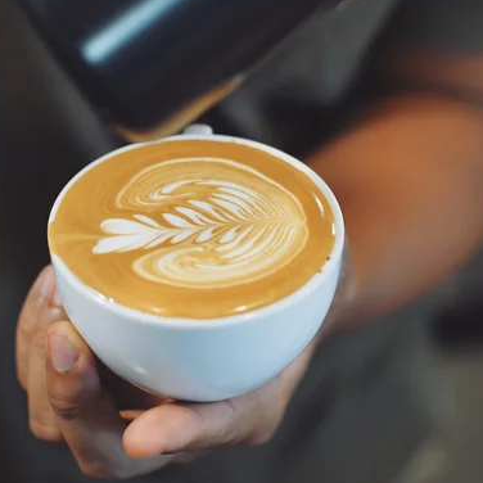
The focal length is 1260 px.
Prompt: How far away does the white ceramic cup @ (203, 339) sit from the point where this was shot? Tell me briefly.
Response: The distance from the camera to the white ceramic cup @ (203, 339) is 41.0 centimetres.

Prompt: Is the white ceramic cup @ (203, 339) more than 4 centimetres wide, edge to edge? Return a boolean.
Response: true

Prompt: Before the grasp: does the coffee cup @ (195, 262) fit within a 5 centimetres grip aperture? Return a boolean.
Response: false

Prompt: distance from camera to the coffee cup @ (195, 262)? Tell me briefly.
Response: The coffee cup @ (195, 262) sits 44.0 centimetres from the camera.

